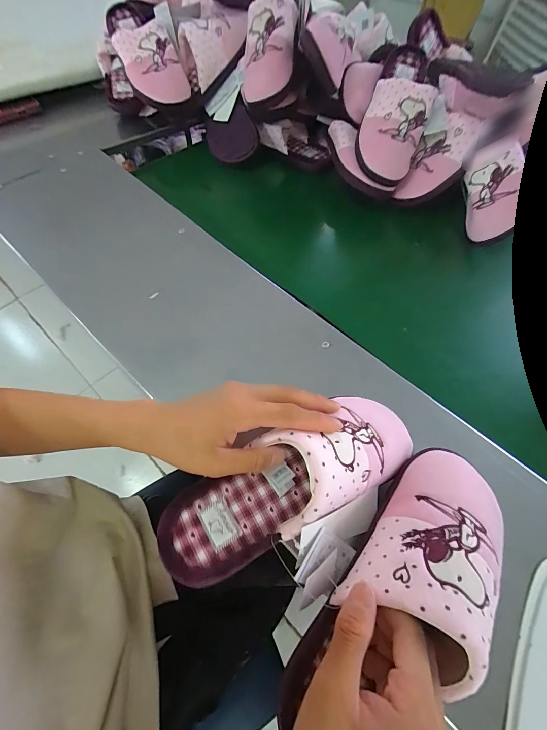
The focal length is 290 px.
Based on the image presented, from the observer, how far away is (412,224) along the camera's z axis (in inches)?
23.16

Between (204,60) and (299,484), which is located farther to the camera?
(204,60)

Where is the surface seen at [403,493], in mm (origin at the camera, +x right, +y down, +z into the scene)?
(116, 114, 257)

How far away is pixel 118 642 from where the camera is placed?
301 mm

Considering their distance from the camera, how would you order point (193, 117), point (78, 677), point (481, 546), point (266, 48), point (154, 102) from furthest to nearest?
point (193, 117) → point (154, 102) → point (266, 48) → point (78, 677) → point (481, 546)

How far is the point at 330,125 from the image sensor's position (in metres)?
0.57

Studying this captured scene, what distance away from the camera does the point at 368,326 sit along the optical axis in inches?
32.50

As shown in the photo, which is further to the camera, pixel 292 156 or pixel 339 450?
pixel 292 156

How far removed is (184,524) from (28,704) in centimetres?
18.3

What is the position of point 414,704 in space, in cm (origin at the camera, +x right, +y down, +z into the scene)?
(7.6, 18.3, 15.6)

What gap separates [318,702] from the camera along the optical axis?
0.551 feet

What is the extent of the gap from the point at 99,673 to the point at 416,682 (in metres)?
0.29

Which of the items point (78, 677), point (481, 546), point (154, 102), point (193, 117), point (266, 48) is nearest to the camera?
point (481, 546)

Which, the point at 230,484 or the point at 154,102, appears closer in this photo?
the point at 230,484

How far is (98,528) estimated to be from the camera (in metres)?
0.36

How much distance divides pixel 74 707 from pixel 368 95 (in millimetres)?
962

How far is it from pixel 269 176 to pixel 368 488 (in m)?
0.70

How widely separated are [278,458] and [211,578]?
0.10m

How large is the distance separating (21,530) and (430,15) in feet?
3.27

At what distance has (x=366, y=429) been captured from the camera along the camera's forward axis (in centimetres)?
27.6

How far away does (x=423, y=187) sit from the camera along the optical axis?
0.53 meters

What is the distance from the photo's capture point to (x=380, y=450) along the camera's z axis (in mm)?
269

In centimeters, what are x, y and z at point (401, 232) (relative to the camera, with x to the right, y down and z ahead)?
(27.4, -28.2, 61.9)
